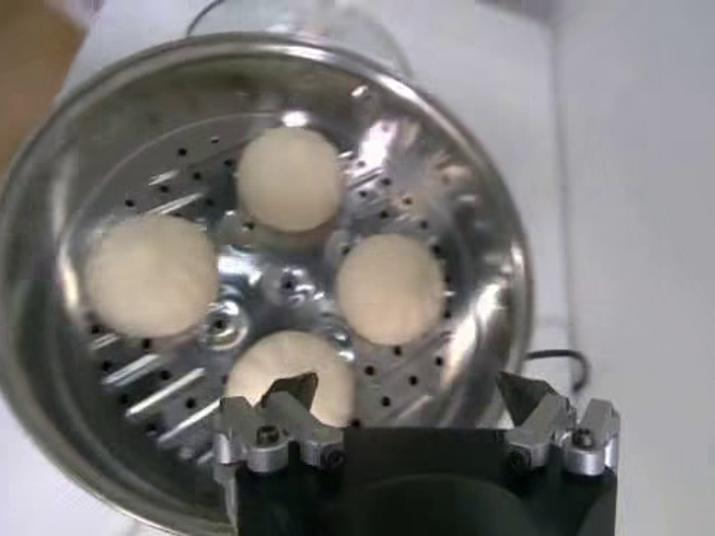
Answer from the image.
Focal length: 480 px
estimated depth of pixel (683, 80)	450 millimeters
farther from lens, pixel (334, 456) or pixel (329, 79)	pixel (329, 79)
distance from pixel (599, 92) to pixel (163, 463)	621 millimeters
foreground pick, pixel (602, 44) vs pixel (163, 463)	pixel (163, 463)
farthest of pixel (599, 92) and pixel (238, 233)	pixel (599, 92)
